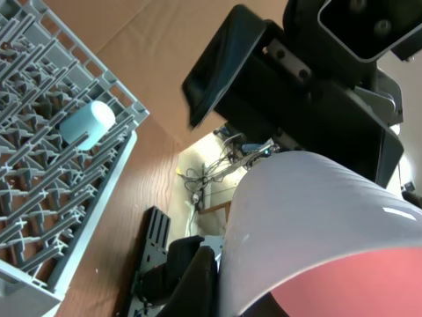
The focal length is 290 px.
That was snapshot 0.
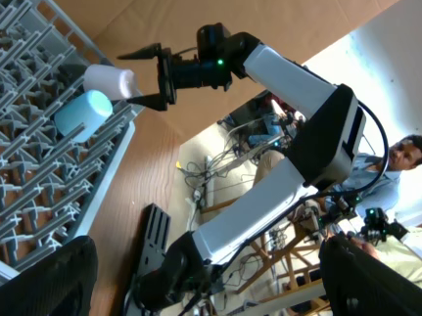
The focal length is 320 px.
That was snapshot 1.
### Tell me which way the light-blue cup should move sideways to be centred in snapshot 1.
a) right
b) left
a)

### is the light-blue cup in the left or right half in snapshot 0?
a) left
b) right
a)

